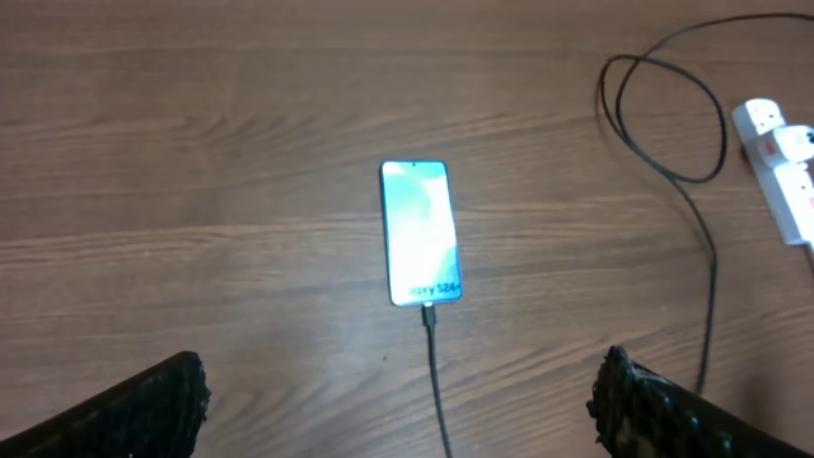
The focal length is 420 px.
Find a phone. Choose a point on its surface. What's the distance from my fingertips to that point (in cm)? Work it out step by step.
Where the fingertips would meet: at (403, 376), depth ≈ 9.5 cm
Phone: at (416, 202), depth ≈ 45.0 cm
Ahead = object depth − fingertip depth = 45.0 − 9.5 = 35.5 cm
Right of the fingertips ≈ 1.0 cm
Down from the fingertips ≈ -6.3 cm
Total distance = √(ahead² + right² + down²) = √(35.5² + 1.0² + (-6.3)²) = 36.1 cm
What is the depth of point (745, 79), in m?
0.625
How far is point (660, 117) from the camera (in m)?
0.569
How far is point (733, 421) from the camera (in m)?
0.065
